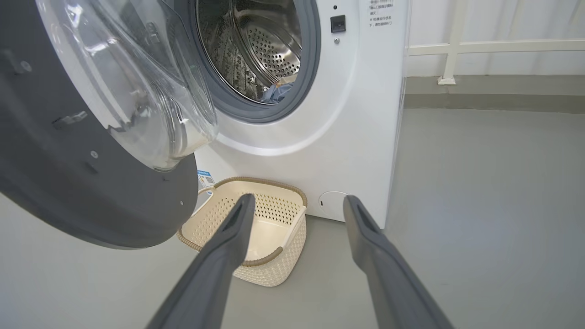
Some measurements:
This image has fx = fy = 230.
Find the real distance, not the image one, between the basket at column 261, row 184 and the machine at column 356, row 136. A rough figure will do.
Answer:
about 28 cm
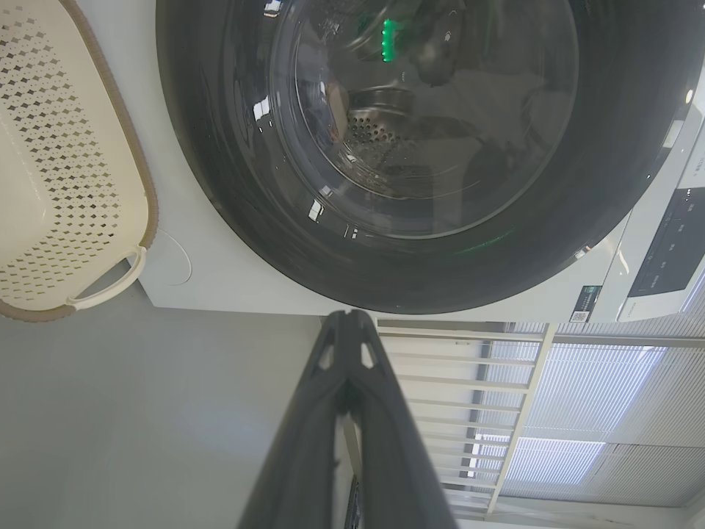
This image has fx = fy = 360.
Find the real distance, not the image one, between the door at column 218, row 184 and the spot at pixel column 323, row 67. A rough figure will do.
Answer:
about 16 cm
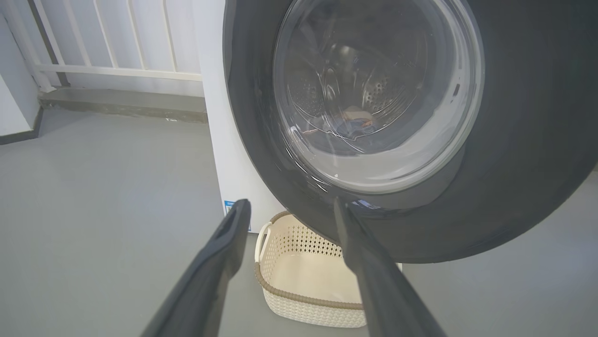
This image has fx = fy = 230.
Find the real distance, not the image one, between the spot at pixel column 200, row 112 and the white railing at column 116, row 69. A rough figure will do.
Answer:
about 44 cm
